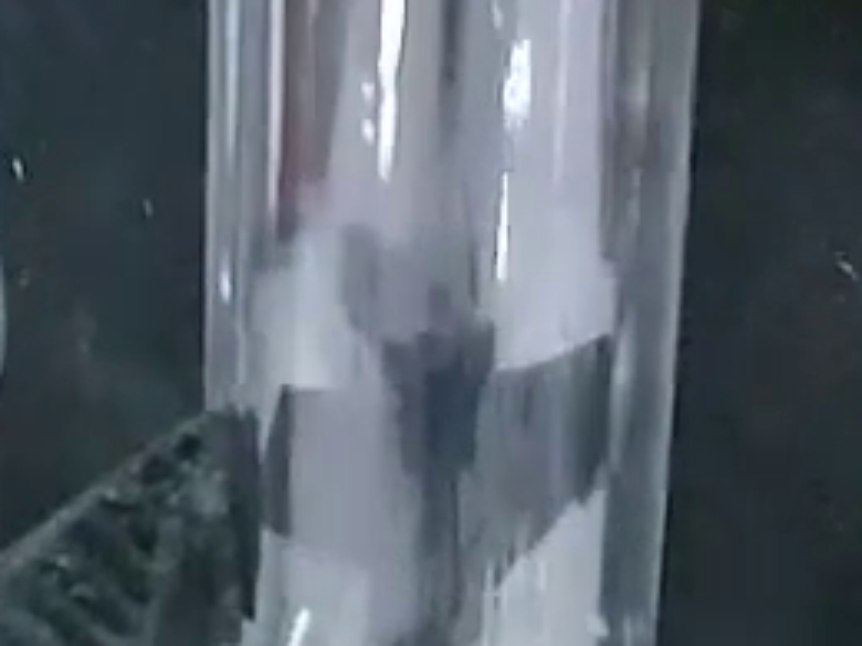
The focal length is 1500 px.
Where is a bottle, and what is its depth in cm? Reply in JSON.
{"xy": [452, 11], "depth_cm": 11.3}
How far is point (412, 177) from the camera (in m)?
0.114
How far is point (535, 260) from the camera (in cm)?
11.6
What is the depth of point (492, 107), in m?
0.114
